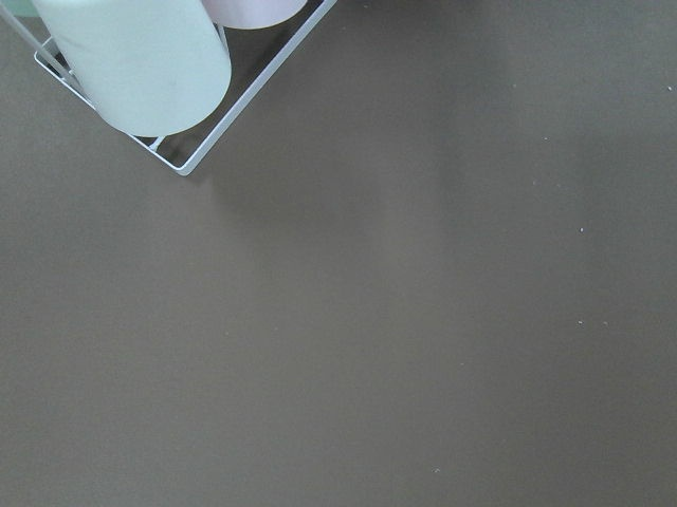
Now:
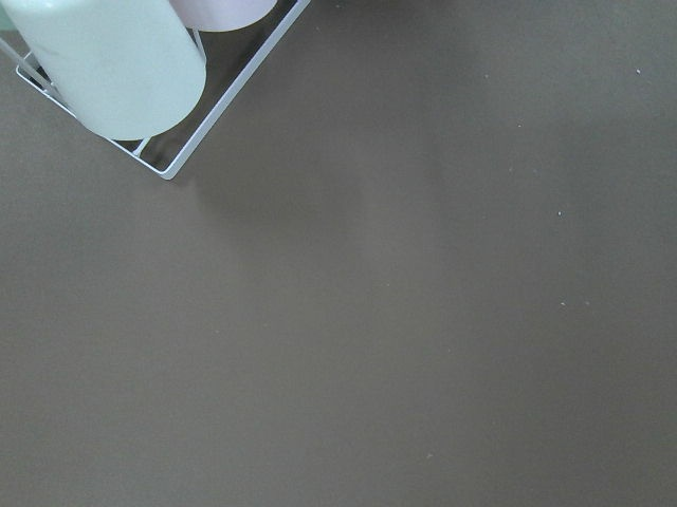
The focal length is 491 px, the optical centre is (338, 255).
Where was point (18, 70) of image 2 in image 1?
[36, 56]
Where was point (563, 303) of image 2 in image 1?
[580, 323]
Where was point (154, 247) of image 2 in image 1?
[167, 244]
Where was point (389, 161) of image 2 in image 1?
[410, 168]
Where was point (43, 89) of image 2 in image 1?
[61, 77]
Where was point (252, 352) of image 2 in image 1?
[260, 356]
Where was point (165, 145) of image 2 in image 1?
[183, 139]
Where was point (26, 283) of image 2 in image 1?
[35, 274]
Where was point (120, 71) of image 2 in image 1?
[143, 67]
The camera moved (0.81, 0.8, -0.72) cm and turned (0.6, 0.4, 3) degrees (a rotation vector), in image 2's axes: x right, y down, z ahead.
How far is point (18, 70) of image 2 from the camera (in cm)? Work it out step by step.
In image 1: (36, 56)
Lens distortion: small
Corrected for the turn = (36, 56) rotated by (-0.6, -0.4, -3) degrees = (23, 77)
Shift in y = 77 - 70 = 7 px, too small to triangulate
Depth: about 35.5 cm
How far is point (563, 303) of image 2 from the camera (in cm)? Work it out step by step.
In image 1: (580, 323)
Lens distortion: small
Corrected for the turn = (580, 323) rotated by (-0.6, -0.4, -3) degrees = (579, 315)
Shift in x = 579 - 563 = 16 px
Pixels from centre = 579 - 338 = 241 px
Depth = (focal length * move right - pixels from centre * move ahead) / shift = (491 * 0.81 - 241 * (-0.72)) / 16 = (397.71 - (-173.52)) / 16 = 571.23 / 16 = 35.7 cm
